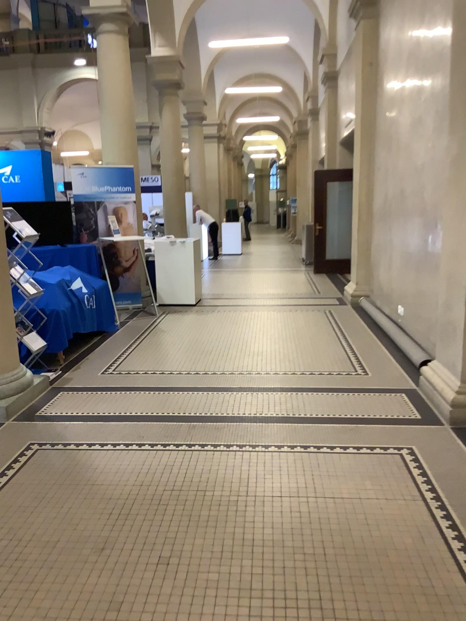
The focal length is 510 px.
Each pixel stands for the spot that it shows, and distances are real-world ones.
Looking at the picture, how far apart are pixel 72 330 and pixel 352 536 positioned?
11.4 feet

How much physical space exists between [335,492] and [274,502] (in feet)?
1.07

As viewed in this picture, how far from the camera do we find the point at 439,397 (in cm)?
376

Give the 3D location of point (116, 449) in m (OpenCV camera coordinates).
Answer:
(-0.71, 0.89, 3.15)

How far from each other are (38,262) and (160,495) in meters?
2.83

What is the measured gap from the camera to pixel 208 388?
4176 mm

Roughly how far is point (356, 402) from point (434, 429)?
60 cm

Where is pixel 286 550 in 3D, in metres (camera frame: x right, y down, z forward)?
(0.23, 1.06, 2.19)

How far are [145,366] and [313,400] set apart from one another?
1.64 m

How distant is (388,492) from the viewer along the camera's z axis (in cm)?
261

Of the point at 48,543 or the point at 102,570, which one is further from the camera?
the point at 48,543

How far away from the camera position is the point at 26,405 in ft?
12.5

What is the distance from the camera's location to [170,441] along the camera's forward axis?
3250mm

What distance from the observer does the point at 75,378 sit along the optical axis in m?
4.39

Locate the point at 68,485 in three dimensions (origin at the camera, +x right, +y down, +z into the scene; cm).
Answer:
(-88, 97, 274)

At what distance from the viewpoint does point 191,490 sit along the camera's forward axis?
267 centimetres

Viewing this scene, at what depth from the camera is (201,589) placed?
2000 millimetres

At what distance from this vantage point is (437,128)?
174 inches

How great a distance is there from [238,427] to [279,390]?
2.35 ft
